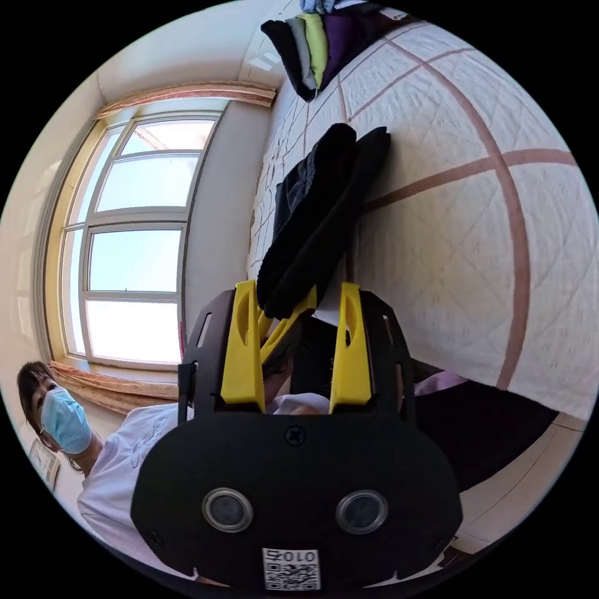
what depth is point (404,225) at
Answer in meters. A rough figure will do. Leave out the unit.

0.14

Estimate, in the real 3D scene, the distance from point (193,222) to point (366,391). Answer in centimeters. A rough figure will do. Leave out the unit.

159

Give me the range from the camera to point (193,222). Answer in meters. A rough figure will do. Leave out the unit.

1.17

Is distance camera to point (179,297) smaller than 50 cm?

Nope.

